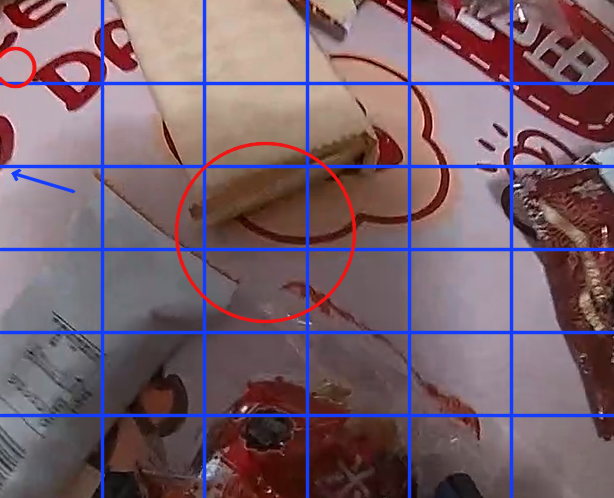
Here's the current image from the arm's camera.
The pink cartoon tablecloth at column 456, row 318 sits 14 cm from the camera.
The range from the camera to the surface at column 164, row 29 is 16 cm.
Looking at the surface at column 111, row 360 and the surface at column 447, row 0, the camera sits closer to the surface at column 111, row 360.
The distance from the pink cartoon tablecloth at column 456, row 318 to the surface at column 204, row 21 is 12 cm.
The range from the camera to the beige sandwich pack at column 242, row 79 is 15 cm.
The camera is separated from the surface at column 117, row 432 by 12 cm.
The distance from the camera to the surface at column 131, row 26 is 17 cm.
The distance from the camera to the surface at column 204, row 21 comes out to 16 cm.
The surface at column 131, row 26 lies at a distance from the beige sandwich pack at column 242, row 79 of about 5 cm.
